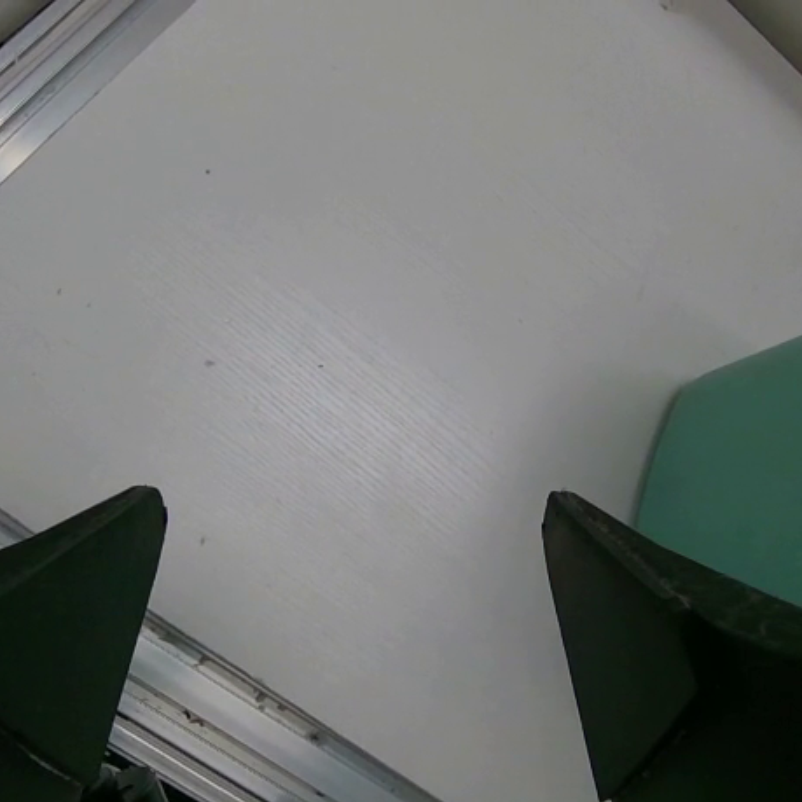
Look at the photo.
- What's the distance from the claw tips to the smooth mint bin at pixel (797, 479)?
- about 313 mm
